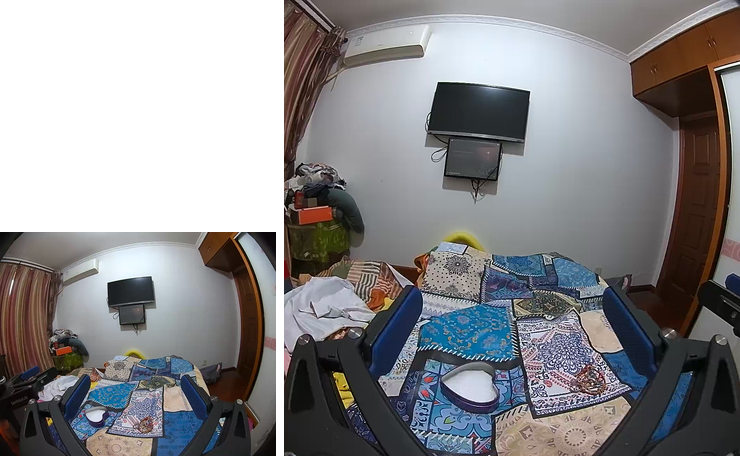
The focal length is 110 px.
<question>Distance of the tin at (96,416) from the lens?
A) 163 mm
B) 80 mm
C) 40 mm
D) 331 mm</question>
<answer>D)</answer>
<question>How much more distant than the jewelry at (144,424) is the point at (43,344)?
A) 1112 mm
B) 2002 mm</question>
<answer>A)</answer>
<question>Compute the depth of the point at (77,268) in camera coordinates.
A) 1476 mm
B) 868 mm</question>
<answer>A)</answer>
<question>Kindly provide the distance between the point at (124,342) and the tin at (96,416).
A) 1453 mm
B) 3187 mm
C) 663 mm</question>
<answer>A)</answer>
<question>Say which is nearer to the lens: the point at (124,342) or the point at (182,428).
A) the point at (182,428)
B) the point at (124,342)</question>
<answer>A)</answer>
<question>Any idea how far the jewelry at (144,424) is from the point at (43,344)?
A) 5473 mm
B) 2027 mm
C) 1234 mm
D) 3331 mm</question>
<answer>B)</answer>
